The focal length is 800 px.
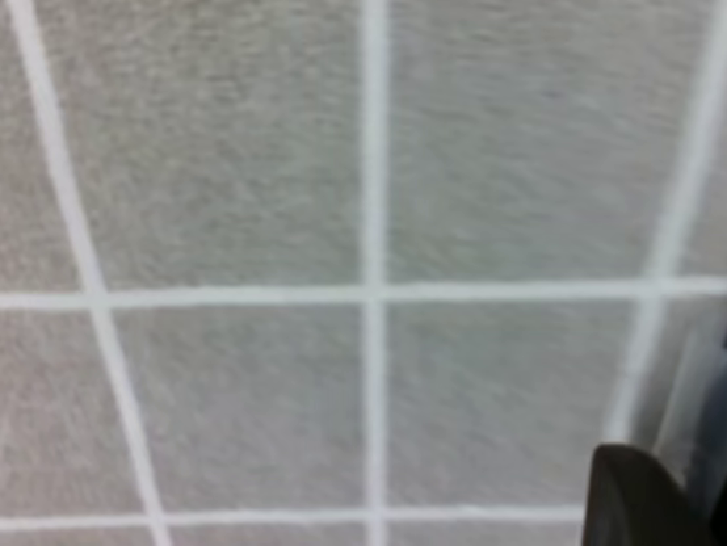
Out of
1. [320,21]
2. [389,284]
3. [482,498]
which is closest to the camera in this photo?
[320,21]

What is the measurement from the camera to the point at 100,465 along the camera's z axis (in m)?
0.132

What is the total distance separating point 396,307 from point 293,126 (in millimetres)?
31

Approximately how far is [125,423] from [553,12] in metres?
0.087

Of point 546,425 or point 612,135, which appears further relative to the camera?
point 546,425

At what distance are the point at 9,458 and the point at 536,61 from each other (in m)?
0.103

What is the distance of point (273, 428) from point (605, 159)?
65mm

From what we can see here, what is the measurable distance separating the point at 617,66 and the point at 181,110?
5.1 centimetres

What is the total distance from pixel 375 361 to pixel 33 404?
0.177ft

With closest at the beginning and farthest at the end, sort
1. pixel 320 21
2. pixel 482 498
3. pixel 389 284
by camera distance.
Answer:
pixel 320 21, pixel 389 284, pixel 482 498

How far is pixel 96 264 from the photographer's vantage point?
4.29 inches

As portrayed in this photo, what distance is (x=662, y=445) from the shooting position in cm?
12.3

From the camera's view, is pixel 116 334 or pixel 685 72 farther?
pixel 116 334

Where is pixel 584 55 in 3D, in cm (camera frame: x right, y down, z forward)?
(2.5, -2.5, 9.3)

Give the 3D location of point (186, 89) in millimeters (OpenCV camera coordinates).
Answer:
(-21, -21, 95)

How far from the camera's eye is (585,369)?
0.397 ft

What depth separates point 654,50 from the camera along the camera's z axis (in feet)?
0.304

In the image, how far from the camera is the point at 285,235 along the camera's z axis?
107 mm

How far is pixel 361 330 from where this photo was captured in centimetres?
11.6

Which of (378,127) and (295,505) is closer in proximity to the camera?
(378,127)

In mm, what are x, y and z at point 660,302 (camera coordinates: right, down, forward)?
(42, 4, 114)

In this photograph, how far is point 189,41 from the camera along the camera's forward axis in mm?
91

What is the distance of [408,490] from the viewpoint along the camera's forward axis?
0.136 m
